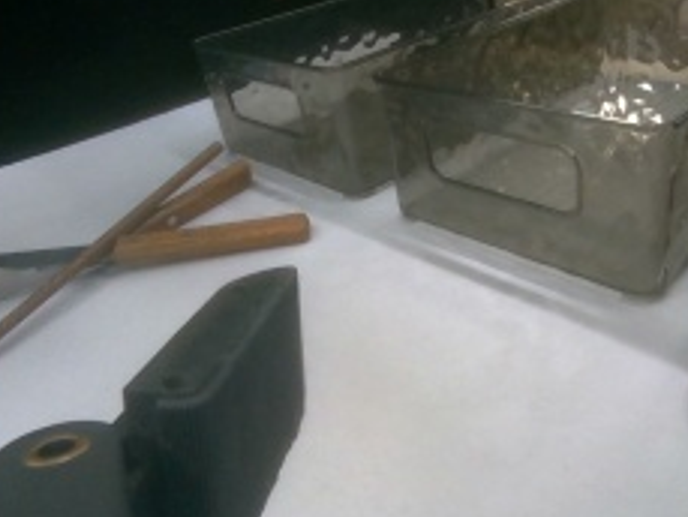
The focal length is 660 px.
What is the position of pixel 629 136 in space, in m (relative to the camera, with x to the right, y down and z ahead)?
(0.101, -0.043, 0.220)

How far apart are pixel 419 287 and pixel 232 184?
16.0cm

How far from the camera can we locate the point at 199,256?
35.1 cm

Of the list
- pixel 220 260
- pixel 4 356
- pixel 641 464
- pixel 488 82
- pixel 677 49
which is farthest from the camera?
pixel 677 49

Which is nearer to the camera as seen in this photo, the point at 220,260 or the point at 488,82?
the point at 220,260

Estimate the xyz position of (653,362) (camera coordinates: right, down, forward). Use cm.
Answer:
(11.3, 3.8, 22.5)

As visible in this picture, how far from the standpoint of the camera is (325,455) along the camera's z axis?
222 millimetres

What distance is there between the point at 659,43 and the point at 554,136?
10.76 inches

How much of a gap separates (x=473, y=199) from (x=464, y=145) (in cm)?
2.7

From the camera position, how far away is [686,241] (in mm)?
251

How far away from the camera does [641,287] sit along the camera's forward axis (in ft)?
0.81

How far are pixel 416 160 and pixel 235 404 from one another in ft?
0.85

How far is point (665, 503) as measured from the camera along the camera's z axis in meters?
0.18

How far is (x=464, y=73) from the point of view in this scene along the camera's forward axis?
0.36 meters

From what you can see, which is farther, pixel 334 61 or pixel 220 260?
pixel 334 61

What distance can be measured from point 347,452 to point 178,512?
0.512 ft

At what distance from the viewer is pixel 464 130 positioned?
0.28m

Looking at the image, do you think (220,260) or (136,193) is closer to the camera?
(220,260)

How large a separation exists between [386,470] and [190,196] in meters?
0.23

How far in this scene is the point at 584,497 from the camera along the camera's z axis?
0.18 m

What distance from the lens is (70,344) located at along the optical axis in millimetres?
309

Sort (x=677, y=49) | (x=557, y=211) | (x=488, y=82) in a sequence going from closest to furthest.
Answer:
(x=557, y=211) → (x=488, y=82) → (x=677, y=49)

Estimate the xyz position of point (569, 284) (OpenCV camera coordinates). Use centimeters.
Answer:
(9.8, 1.1, 27.4)
